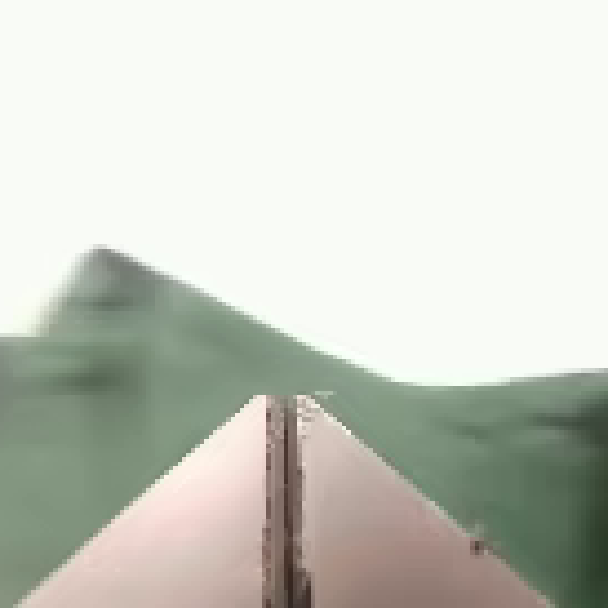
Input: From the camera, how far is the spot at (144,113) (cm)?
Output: Looks like 47.7 cm.
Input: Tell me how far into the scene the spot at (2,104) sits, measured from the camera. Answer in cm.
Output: It's roughly 43.7 cm from the lens.
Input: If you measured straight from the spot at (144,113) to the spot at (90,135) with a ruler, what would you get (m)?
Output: approx 0.030 m
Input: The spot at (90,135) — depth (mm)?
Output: It's about 458 mm away.
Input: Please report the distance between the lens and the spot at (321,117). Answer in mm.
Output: Around 537 mm.
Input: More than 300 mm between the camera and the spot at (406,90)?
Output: Yes
